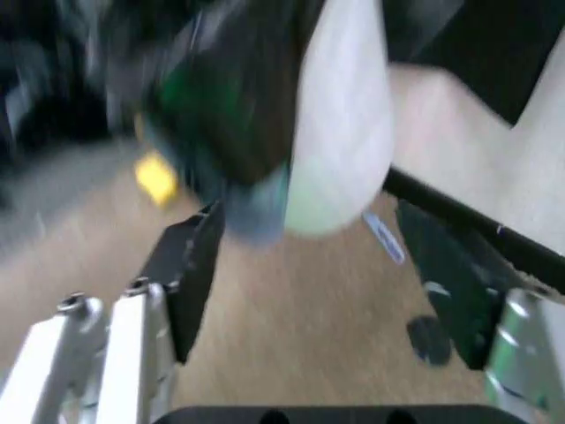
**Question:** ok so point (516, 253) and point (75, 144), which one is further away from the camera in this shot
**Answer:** Point (75, 144).

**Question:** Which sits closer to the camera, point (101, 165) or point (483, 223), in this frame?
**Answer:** Point (483, 223).

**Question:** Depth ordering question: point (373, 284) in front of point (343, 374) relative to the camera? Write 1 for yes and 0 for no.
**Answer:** 0

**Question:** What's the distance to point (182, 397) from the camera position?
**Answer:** 0.418 meters.

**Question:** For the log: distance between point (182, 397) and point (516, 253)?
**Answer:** 0.554 meters.

